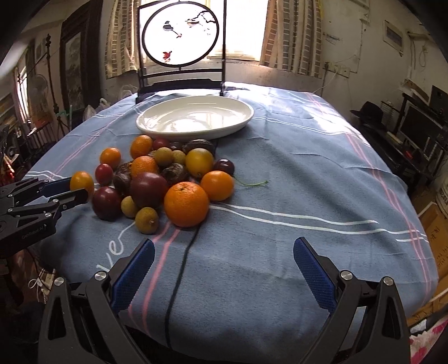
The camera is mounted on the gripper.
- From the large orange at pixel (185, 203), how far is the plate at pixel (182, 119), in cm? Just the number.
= 29.3
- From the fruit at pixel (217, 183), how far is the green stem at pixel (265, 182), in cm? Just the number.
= 7.3
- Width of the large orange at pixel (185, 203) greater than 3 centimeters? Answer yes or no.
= yes
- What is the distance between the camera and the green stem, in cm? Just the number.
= 22.1
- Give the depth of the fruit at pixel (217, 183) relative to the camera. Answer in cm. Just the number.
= 18.2
